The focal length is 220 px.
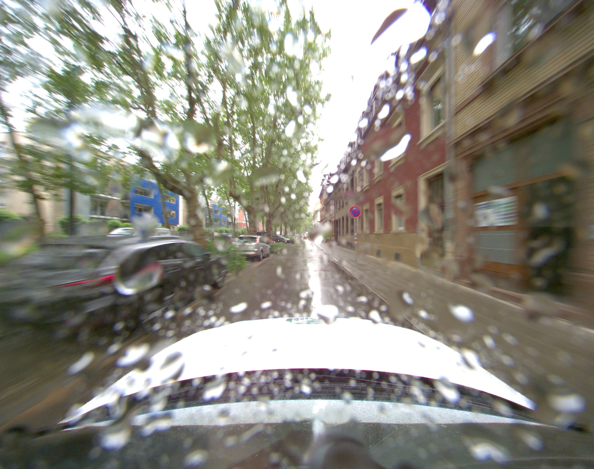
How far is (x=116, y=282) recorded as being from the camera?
2.95 meters

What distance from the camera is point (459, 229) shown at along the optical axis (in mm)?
6075

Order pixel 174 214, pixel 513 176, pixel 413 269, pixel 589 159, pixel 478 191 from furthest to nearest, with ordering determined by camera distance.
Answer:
pixel 174 214
pixel 413 269
pixel 478 191
pixel 513 176
pixel 589 159

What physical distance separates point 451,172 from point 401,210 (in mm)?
4294

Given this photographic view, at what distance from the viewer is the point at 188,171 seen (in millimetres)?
7605

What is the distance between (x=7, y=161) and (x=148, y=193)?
106 ft

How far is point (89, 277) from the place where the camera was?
2.79 meters

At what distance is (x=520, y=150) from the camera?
4.58 m

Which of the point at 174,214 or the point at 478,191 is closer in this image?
the point at 478,191

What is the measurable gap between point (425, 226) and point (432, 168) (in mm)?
2026

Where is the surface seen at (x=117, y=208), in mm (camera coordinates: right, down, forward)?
(-27109, -3593, 32748)

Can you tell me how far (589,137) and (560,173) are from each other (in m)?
0.72

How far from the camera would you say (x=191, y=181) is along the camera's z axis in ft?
30.4

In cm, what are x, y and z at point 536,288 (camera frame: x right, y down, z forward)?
(513, 118, 484)

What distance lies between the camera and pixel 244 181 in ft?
41.4

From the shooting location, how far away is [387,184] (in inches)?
460

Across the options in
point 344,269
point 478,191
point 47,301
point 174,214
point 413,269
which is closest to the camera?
point 47,301

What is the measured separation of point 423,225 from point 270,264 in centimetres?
688

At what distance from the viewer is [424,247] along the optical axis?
320 inches

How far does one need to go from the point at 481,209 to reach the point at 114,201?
41.5m

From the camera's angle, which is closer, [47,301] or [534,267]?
[47,301]

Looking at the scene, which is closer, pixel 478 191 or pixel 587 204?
pixel 587 204

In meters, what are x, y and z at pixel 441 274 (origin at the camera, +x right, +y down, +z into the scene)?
(4.35, 1.25, 6.91)
